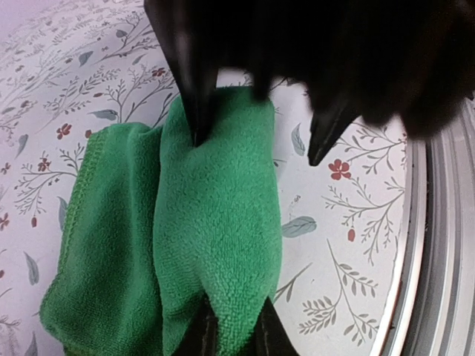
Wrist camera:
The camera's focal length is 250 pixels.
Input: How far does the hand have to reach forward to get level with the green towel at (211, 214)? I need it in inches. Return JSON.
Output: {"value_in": 0.6}
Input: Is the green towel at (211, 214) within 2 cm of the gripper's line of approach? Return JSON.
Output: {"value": false}
